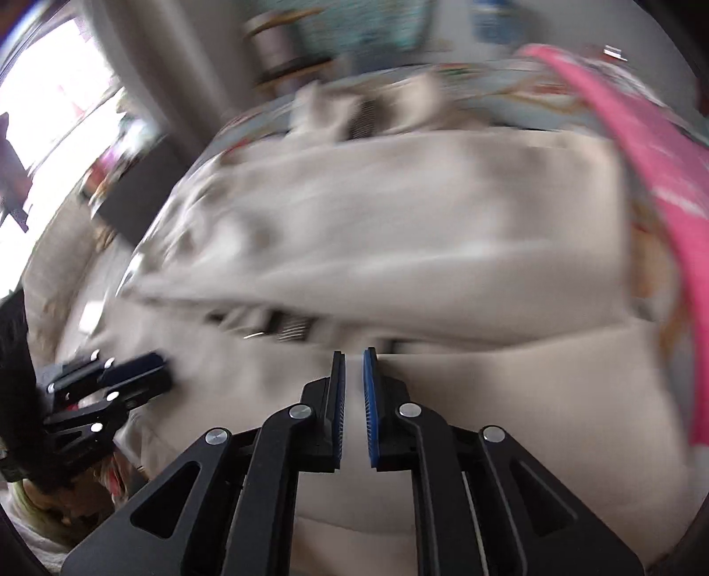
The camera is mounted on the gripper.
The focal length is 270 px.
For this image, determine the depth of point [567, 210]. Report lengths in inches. about 5.7 in
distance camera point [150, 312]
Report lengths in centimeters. about 21.2 cm
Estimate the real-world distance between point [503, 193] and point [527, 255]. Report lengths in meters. about 0.055 m
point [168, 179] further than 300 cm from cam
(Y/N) N
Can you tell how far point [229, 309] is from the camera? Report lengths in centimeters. about 18.7 cm
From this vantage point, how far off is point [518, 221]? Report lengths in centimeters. about 15.0 cm
